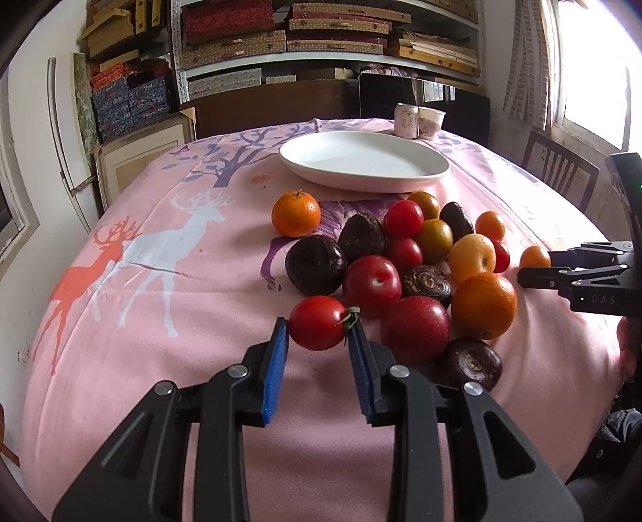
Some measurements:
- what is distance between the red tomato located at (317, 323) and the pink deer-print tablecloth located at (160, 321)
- approx. 5.0 inches
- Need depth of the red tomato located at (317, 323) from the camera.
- approx. 4.4 inches
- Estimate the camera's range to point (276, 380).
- approx. 3.3 inches
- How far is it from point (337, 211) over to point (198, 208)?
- approx. 6.9 inches
